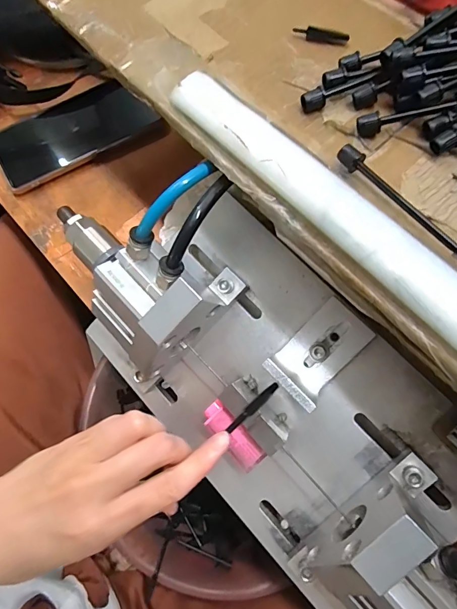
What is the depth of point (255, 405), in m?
0.23
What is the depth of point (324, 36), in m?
0.23
